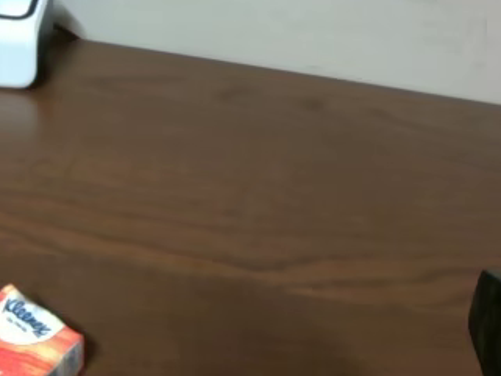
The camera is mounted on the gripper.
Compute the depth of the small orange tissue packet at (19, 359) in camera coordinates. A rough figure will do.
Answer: 0.22 metres
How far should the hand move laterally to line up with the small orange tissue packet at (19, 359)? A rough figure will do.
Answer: 0.08 metres left
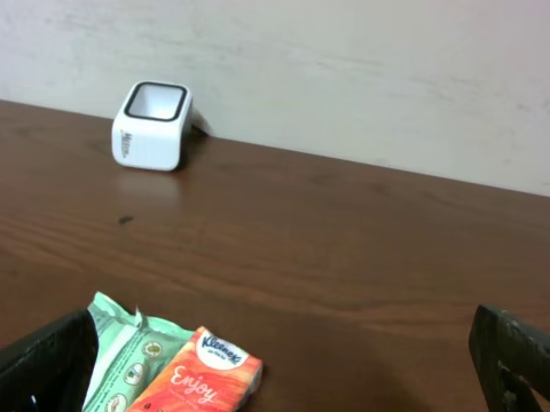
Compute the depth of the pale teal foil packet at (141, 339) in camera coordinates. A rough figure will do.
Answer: 0.24 metres
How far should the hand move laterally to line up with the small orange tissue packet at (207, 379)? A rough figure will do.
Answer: 0.04 metres left
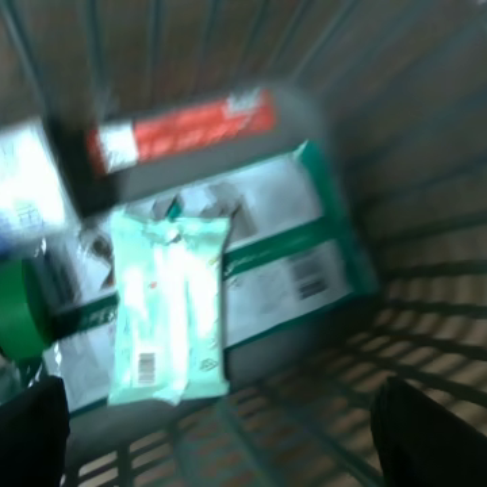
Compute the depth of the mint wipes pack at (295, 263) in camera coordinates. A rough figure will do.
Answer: 0.36 metres
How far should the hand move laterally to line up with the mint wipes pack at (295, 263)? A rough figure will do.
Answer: 0.06 metres right
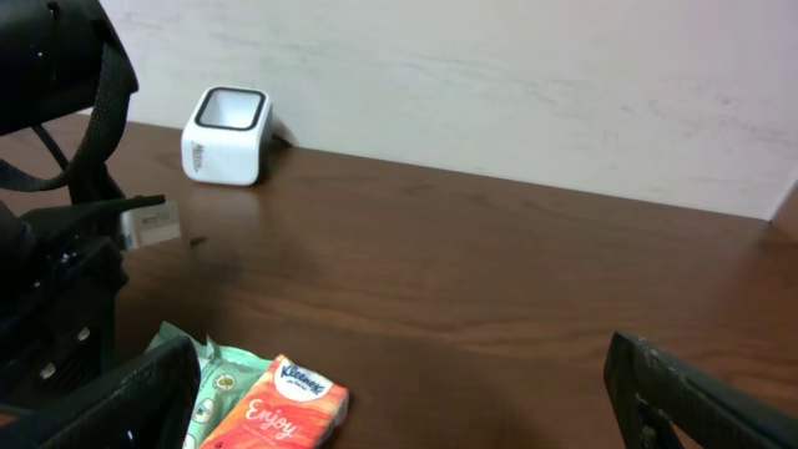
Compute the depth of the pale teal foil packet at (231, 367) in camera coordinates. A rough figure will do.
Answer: 0.24 metres
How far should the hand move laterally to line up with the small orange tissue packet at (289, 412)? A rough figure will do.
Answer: 0.06 metres left
